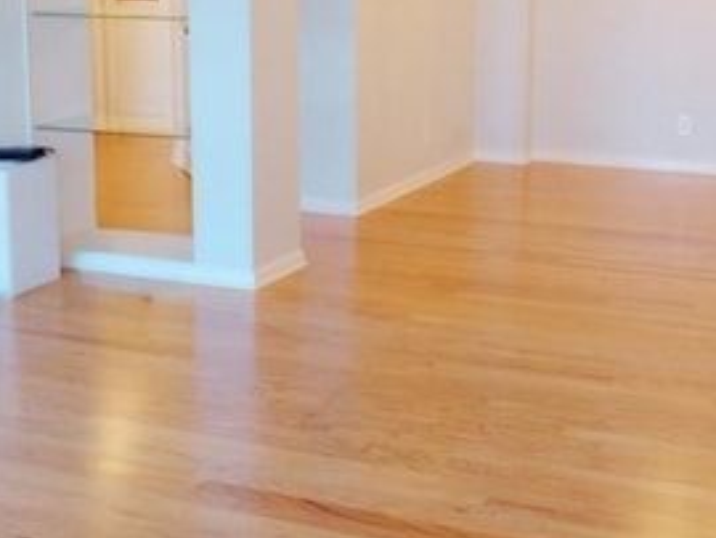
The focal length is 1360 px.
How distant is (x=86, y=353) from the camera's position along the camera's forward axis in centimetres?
464

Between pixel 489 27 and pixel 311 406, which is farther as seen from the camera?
pixel 489 27

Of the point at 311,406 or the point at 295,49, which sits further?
the point at 295,49

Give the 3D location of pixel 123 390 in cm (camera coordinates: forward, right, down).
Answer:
(427, -74, 38)

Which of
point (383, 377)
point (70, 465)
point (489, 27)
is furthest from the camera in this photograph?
point (489, 27)

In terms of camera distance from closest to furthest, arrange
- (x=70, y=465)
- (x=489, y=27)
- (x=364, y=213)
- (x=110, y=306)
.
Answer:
(x=70, y=465) < (x=110, y=306) < (x=364, y=213) < (x=489, y=27)

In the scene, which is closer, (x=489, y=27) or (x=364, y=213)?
(x=364, y=213)

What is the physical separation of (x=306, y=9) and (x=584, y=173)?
221cm

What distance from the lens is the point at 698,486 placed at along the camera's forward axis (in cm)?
356

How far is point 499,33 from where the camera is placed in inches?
322

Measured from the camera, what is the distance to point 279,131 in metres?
5.51

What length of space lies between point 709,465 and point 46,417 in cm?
190

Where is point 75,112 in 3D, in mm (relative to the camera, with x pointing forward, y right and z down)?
(5888, -1237, -685)

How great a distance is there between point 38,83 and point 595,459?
3077mm

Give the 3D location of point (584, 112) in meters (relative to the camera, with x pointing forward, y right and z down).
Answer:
(8.26, 1.38, -0.95)

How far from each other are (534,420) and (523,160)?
441cm

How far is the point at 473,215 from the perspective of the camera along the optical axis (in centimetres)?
686

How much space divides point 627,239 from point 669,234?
24cm

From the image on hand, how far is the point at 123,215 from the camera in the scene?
665 cm

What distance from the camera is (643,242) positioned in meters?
6.31

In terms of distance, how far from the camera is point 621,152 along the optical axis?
824 cm

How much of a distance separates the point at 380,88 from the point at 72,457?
12.1 ft

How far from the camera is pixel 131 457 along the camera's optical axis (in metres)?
3.73
